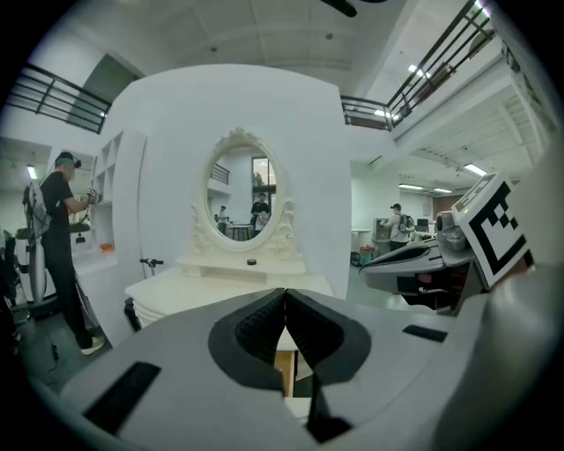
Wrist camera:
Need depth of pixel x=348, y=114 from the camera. 1.880 m
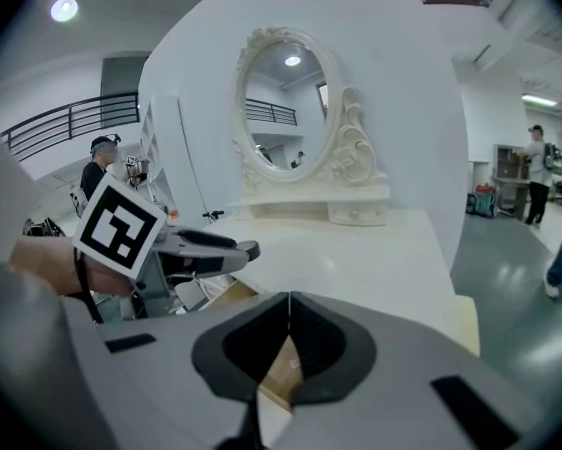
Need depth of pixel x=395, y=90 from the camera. 0.277 m
